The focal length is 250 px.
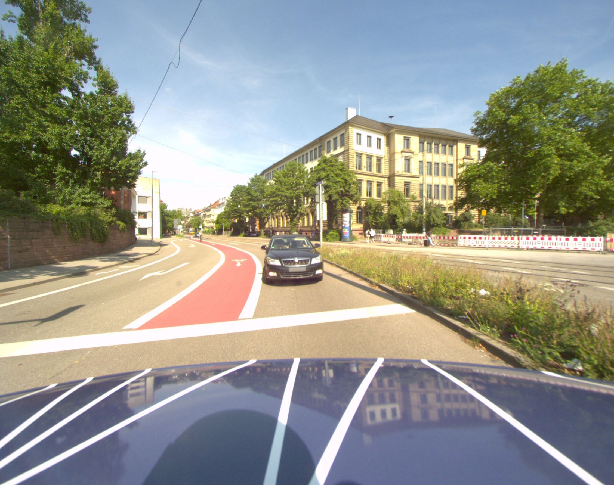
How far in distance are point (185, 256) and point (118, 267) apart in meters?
4.82

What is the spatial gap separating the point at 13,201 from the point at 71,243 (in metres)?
3.35

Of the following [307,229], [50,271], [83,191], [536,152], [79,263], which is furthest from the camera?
[307,229]

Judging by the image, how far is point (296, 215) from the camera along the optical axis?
4736 centimetres

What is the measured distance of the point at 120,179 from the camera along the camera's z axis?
2055cm

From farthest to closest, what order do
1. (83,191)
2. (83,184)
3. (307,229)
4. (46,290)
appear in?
(307,229) → (83,184) → (83,191) → (46,290)

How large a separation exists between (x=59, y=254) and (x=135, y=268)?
4.32 meters

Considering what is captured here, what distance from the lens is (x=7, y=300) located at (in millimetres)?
6820

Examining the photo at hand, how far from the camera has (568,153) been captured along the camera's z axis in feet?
88.9

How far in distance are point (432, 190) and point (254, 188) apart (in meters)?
38.5

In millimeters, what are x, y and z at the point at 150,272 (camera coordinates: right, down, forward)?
(-7121, 1363, 10947)

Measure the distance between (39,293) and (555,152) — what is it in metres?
43.0

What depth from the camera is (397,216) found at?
3680cm

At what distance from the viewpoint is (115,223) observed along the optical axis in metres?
18.4

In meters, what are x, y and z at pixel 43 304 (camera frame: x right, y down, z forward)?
(-6.85, 1.61, 6.20)

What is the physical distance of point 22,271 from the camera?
35.1ft

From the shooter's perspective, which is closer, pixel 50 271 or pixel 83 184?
pixel 50 271

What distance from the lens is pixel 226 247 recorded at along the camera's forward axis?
86.2ft

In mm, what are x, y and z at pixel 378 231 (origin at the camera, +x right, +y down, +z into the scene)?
(11234, -1769, 39784)

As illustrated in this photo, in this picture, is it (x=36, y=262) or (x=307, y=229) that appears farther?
(x=307, y=229)

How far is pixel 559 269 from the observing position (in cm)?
1051

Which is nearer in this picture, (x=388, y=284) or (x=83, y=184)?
(x=388, y=284)

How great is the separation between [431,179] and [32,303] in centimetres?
5353
